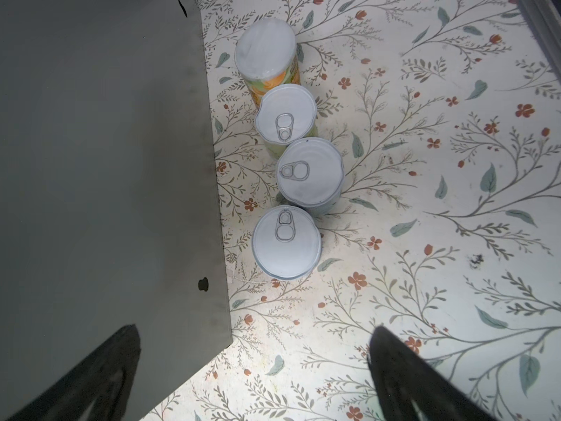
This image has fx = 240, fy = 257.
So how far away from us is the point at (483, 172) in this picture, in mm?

~291 mm

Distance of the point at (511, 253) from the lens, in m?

~0.273 m

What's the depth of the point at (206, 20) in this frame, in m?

~0.417 m

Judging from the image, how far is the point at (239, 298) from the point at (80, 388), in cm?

~26.1 cm

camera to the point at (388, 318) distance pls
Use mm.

~281 mm

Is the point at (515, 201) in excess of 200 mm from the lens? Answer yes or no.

yes

